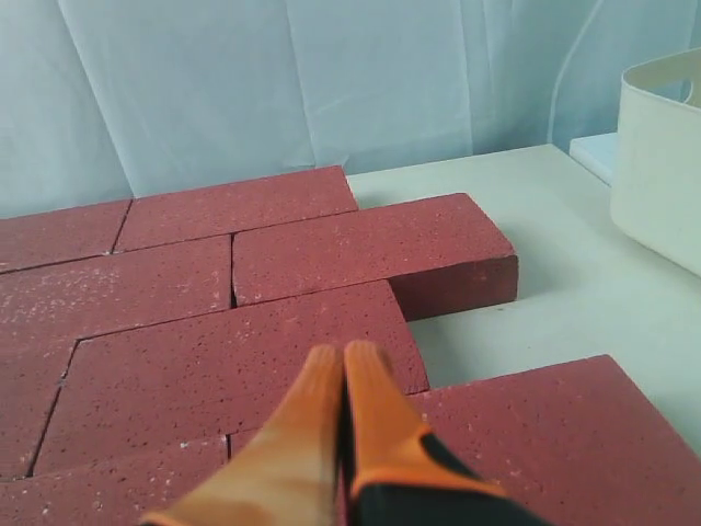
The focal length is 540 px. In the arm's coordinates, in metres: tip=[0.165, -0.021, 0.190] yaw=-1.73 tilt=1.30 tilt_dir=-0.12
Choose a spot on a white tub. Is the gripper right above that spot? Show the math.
White tub: at (663, 153)
Where the gripper would land: below the picture
Offset right in the picture ≈ 0.239 m
Offset up in the picture ≈ 0.314 m
Picture right, in the arm's axes = (cos(yaw), sin(yaw)) = (cos(-1.73), sin(-1.73)) = (-0.159, -0.987)
Picture up, in the arm's axes = (-sin(yaw), cos(yaw)) = (0.987, -0.159)
Move = offset right · picture right + offset up · picture up = 0.239 · (-0.159, -0.987) + 0.314 · (0.987, -0.159) = (0.272, -0.286) m
Target = tip + move = (0.165, -0.021) + (0.272, -0.286) = (0.437, -0.307) m
Distance to move = √(0.272² + (-0.286)²) = 0.395 m
Lined up (within 0.02 m)? 0.395 ≥ 0.02, so no
